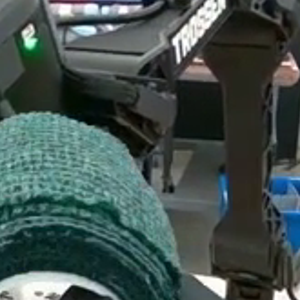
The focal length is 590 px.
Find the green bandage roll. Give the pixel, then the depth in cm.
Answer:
[24, 257], 8.5 cm

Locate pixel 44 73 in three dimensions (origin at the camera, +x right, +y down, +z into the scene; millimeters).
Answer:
(-44, -31, 240)

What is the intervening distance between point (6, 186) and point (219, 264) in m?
0.602

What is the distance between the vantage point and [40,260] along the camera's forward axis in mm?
85

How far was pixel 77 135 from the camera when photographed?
11.3cm

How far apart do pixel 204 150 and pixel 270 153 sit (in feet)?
9.518

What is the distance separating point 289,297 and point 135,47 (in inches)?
18.31

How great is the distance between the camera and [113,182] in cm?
10.0

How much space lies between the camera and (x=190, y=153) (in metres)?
3.474

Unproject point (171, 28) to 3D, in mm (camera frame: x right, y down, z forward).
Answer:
(12, -73, 367)

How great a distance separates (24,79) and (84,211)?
154 millimetres

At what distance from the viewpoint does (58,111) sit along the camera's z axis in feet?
0.839

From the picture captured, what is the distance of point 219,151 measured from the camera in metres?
3.478

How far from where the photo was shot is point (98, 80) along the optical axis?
277 millimetres

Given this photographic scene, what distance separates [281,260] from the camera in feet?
2.233
